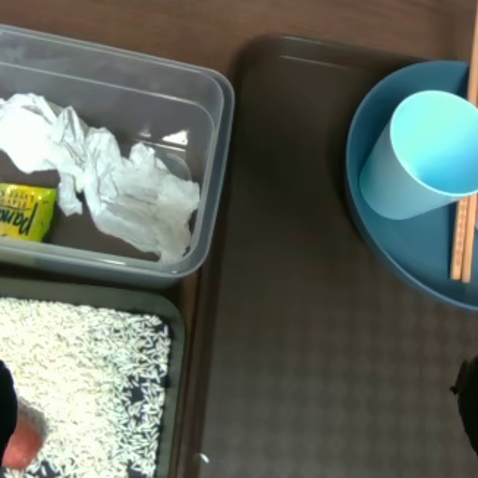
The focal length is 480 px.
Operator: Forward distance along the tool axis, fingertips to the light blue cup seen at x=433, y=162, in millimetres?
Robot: Something like 270 mm.
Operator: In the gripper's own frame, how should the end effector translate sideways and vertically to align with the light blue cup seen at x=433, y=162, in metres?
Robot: Move 0.151 m right and 0.050 m down.
